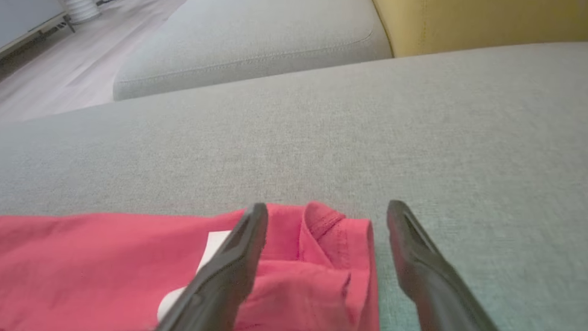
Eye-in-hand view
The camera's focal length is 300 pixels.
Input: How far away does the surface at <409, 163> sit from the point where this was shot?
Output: 20.8 cm from the camera.
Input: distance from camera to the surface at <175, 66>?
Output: The depth is 58.8 cm.
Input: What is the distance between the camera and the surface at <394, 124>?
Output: Maybe 24.5 cm.
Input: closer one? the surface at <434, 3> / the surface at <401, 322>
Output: Pretty sure it's the surface at <401, 322>.
